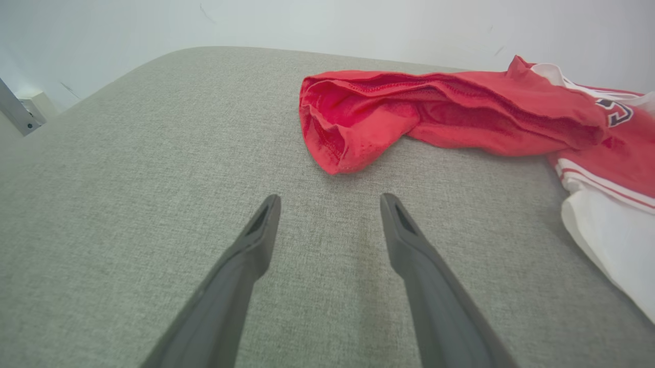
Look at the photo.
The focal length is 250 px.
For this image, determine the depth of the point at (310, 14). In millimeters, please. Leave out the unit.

471

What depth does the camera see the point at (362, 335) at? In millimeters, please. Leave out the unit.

116

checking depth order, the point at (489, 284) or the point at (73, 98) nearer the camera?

point at (489, 284)

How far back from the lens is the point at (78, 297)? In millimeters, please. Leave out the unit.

122

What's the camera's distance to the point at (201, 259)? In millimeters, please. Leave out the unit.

136

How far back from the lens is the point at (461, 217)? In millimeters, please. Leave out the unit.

155

